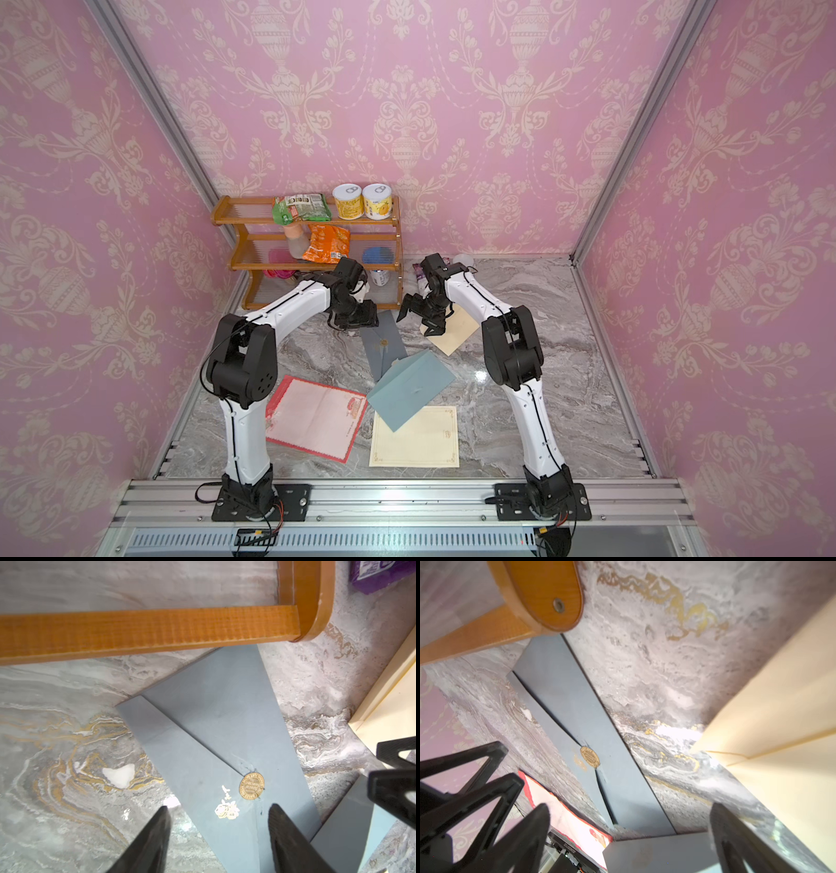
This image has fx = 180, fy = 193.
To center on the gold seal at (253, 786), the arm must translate right.
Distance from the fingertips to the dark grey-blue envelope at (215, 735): 2 inches.
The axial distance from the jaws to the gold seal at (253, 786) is 2 inches.
